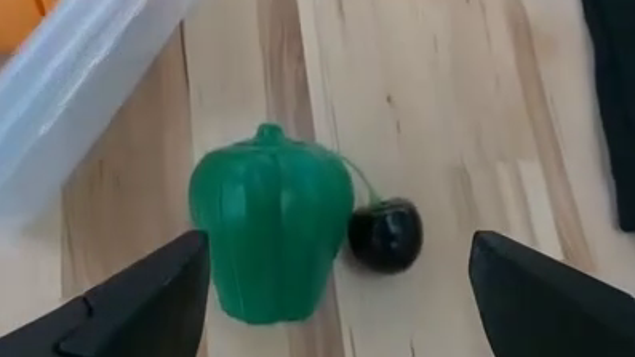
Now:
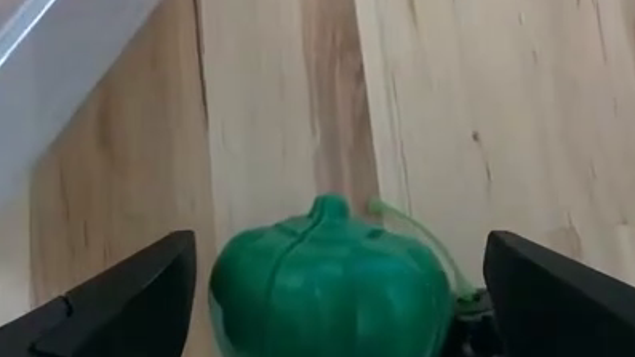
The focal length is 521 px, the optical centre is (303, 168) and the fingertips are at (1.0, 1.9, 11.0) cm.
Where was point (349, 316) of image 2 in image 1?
[276, 193]
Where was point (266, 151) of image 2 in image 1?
[232, 113]
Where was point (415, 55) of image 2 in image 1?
[342, 40]
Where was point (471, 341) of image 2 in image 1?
[375, 232]
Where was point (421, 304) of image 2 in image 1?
[326, 186]
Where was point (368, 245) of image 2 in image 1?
[292, 147]
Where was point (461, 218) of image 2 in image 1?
[379, 159]
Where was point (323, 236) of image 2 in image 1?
[261, 141]
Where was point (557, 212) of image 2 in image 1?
[452, 154]
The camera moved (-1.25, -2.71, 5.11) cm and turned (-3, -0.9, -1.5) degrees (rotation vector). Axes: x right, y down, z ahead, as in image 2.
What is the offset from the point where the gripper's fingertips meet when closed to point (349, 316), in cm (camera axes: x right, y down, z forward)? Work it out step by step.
Match in image 1: (276, 193)
Lens distortion: small
With the camera's turn undone = (276, 193) rotated by (3, 0.9, 1.5) degrees = (284, 165)
Parallax in y = 165 - 316 = -151 px
Pixels from centre = 165 - 168 = -3 px
Depth = (focal length × move down - pixels from centre × move ahead) / parallax = (521 × (-2.71) - (-3) × 5.11) / (-151) = (-1411.91 - (-15.33)) / (-151) = -1396.58 / (-151) = 9.2 cm
Right of the camera = (x - centre x) × depth / focal length = (349 - 303) × 9.2 / 521 = 0.8 cm
Down from the camera = (y - centre y) × depth / focal length = (316 - 168) × 9.2 / 521 = 2.6 cm
From the fingertips = (right, down, depth) - fingertips = (0.8, 2.6, 9.2) - (1.0, 1.9, 11.0) = (-0.2, 0.7, -1.8) cm
Between the fingers? yes
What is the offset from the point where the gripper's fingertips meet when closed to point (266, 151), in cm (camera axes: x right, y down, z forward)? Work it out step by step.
Match in image 1: (232, 113)
Lens distortion: small
With the camera's turn undone = (232, 113) rotated by (3, 0.9, 1.5) degrees = (242, 84)
Parallax in y = 84 - 151 = -67 px
Pixels from centre = 84 - 168 = -84 px
Depth = (focal length × move down - pixels from centre × move ahead) / parallax = (521 × (-2.71) - (-84) × 5.11) / (-67) = (-1411.91 - (-429.24)) / (-67) = -982.67 / (-67) = 14.7 cm
Right of the camera = (x - centre x) × depth / focal length = (266 - 303) × 14.7 / 521 = -1.0 cm
Down from the camera = (y - centre y) × depth / focal length = (151 - 168) × 14.7 / 521 = -0.5 cm
From the fingertips = (right, down, depth) - fingertips = (-1.0, -0.5, 14.7) - (1.0, 1.9, 11.0) = (-2.0, -2.4, 3.7) cm
Between the fingers? no
